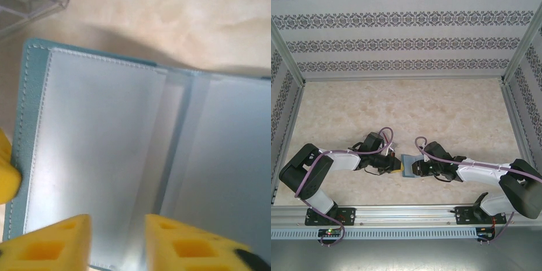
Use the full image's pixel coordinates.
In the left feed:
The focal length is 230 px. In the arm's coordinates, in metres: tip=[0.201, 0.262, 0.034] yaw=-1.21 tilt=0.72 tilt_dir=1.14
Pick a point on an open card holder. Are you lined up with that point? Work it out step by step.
Open card holder: pixel (100, 142)
Where the gripper would land if lowered straight down: (139, 213)
Error right in the picture ≈ -0.014 m
Error up in the picture ≈ 0.033 m
Picture right, in the arm's axes = (cos(yaw), sin(yaw)) = (cos(-1.21), sin(-1.21)) = (0.353, -0.936)
Picture up, in the arm's axes = (-sin(yaw), cos(yaw)) = (0.936, 0.353)
Move = error right × picture right + error up × picture up = -0.014 × (0.353, -0.936) + 0.033 × (0.936, 0.353) = (0.026, 0.025) m
Goal = tip + move = (0.201, 0.262) + (0.026, 0.025) = (0.227, 0.287) m
Length of the move = √(0.026² + 0.025²) = 0.036 m
Lined up (within 0.02 m)? 0.036 ≥ 0.02, so no
